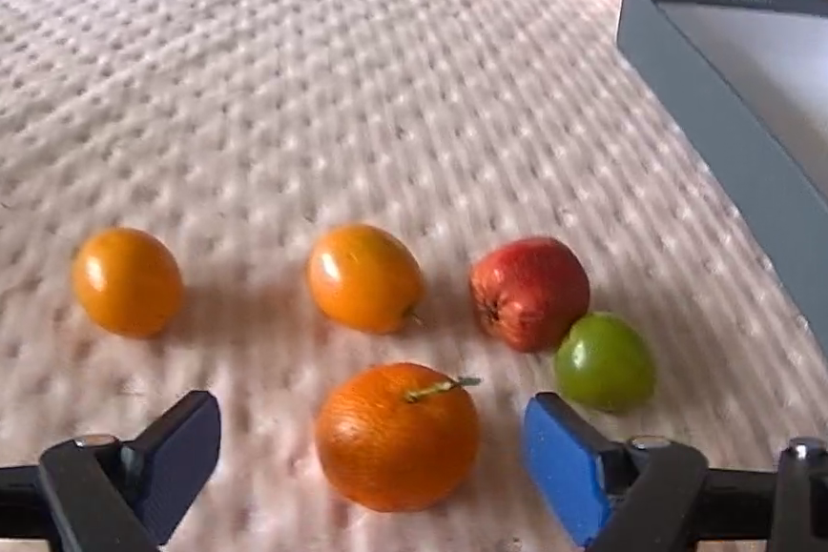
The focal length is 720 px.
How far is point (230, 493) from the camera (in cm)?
17.6
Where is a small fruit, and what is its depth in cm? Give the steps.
Pixel: (531, 294)
Endpoints: (474, 309), (589, 281)
Size in the image = √((589 − 474)² + (309 − 281)²) = 118 px
True size ≈ 3.5 cm
Distance = focal length × true size / size in the image = 720 × 3.5 / 118 = 21.4 cm
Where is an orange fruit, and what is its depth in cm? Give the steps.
Pixel: (400, 432)
Endpoints: (315, 440), (480, 433)
Size in the image = √((480 − 315)² + (440 − 433)²) = 165 px
True size ≈ 4.0 cm
Distance = focal length × true size / size in the image = 720 × 4.0 / 165 = 17.5 cm
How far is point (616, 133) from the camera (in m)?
0.306
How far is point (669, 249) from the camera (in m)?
0.249
